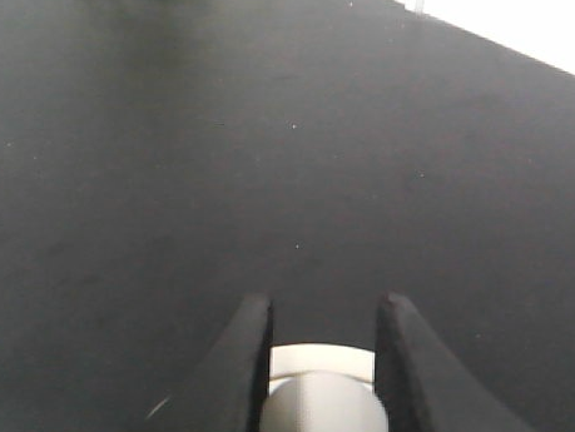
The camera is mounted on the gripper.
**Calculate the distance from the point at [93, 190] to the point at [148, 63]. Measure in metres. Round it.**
0.24

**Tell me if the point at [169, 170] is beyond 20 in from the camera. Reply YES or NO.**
NO.

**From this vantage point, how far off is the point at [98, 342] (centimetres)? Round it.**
27

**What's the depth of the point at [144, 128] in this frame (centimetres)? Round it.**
46

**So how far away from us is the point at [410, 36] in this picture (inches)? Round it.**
29

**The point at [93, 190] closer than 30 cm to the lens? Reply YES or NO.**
NO.

